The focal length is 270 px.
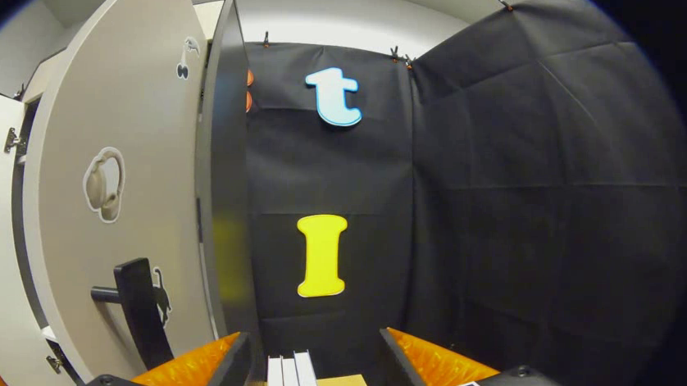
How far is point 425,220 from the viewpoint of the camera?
2.994 feet

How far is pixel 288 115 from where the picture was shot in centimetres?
82.1

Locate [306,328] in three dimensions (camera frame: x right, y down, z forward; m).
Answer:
(-0.116, 0.523, 0.777)

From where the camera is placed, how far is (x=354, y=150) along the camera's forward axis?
35.42 inches

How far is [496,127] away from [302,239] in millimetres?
700

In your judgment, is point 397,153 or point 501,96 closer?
point 501,96

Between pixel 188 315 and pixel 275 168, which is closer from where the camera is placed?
pixel 188 315

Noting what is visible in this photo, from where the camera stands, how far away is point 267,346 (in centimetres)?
72.0

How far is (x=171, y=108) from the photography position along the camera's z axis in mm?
219

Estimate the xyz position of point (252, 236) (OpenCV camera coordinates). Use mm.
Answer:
(-272, 146, 738)

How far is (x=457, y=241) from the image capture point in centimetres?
76.4

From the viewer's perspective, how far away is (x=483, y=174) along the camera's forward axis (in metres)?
0.680

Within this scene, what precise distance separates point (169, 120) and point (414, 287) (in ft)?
3.183

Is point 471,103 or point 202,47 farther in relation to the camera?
point 471,103

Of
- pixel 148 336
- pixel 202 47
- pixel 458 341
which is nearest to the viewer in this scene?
pixel 148 336

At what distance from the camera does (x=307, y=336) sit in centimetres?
77.6

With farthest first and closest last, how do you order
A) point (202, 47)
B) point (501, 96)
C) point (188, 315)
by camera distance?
point (501, 96) → point (202, 47) → point (188, 315)

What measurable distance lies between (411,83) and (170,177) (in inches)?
42.09

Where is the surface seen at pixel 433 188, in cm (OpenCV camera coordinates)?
(31.6, -2.4, 88.2)

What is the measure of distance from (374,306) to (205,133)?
0.870 metres

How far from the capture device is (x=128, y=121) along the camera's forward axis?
13.8 centimetres

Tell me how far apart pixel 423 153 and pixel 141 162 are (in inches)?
35.95

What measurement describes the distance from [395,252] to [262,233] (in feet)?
1.598
